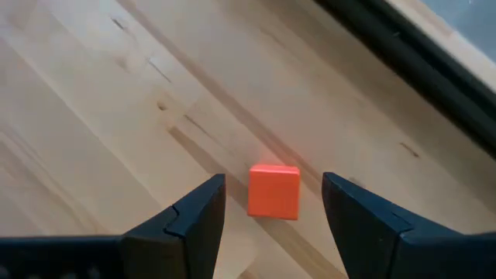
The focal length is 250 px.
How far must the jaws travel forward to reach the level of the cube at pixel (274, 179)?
The approach depth from the fingertips to the cube at pixel (274, 179) is about 37 millimeters.
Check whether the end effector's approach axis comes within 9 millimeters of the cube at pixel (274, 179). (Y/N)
N.
